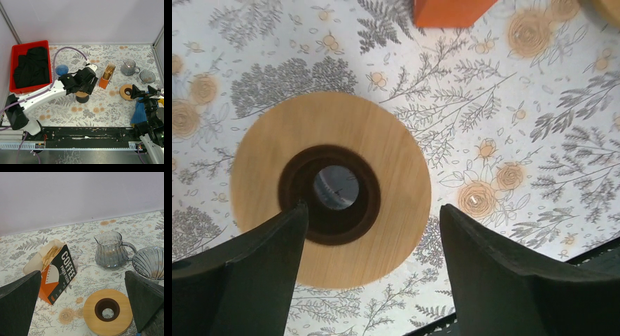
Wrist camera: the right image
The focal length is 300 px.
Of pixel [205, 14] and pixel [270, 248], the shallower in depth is pixel [270, 248].
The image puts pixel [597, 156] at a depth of 31.9 centimetres.
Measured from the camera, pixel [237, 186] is 17.2 centimetres away.
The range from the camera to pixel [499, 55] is 30.2 centimetres.
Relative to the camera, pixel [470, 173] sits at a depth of 31.9 centimetres.
